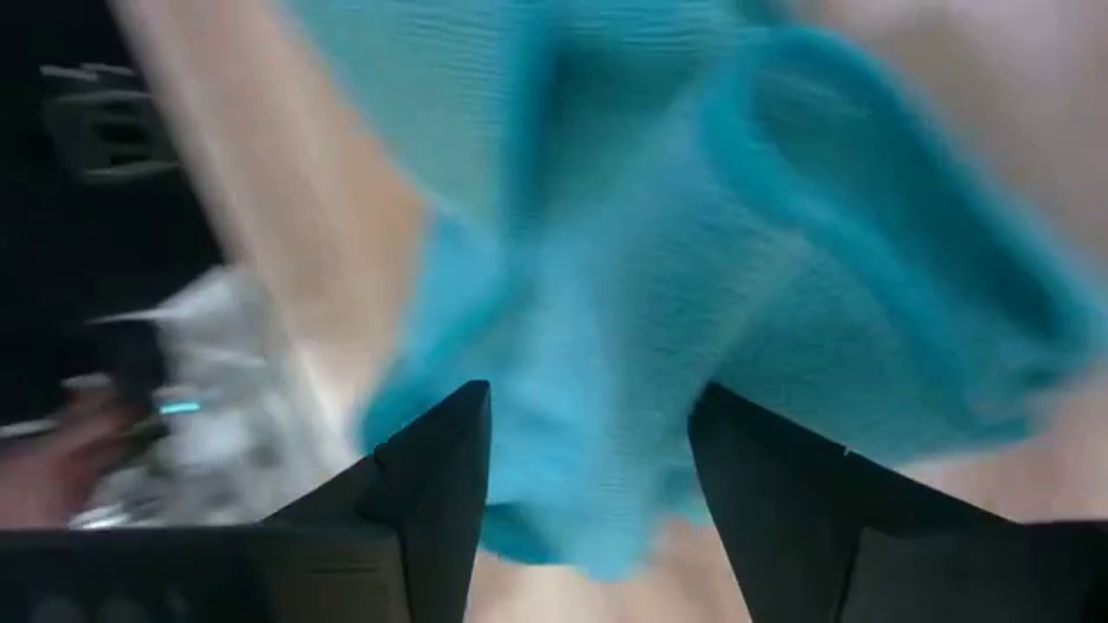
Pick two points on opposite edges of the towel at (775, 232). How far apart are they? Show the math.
Actual span ≈ 15.2 cm
Opposite edges: (413, 295), (1007, 192)
Span in pixels = sqrt((1007 - 413)^2 + (295 - 192)^2) = 603 px
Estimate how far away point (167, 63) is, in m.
0.312
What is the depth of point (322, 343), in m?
0.319
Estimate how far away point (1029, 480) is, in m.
0.110
